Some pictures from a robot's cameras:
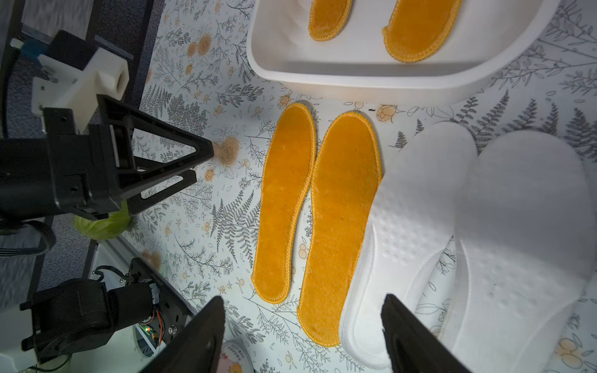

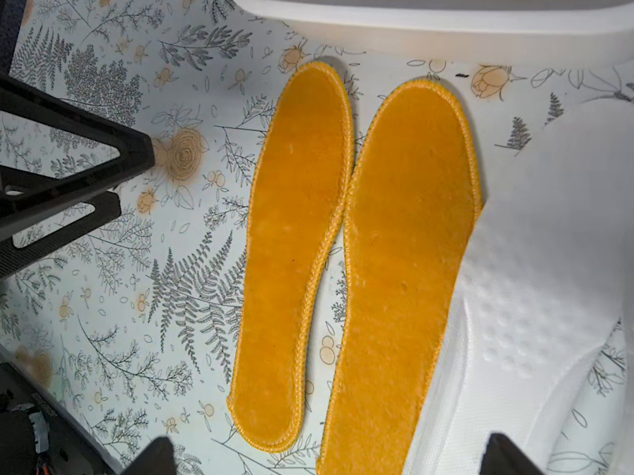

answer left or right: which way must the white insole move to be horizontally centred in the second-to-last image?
left

